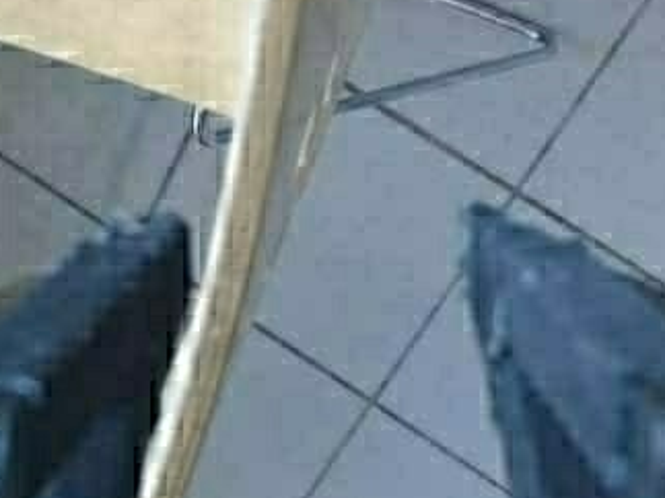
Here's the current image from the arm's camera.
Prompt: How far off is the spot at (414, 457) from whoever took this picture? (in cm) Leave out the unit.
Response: 137.0

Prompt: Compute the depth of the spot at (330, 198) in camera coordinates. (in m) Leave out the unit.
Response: 1.253

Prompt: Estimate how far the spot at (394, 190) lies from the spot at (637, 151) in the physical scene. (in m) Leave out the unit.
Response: 0.226

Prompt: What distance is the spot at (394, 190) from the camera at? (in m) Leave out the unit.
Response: 1.228

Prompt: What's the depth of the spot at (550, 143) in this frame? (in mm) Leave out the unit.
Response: 1160

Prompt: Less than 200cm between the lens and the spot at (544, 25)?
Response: yes

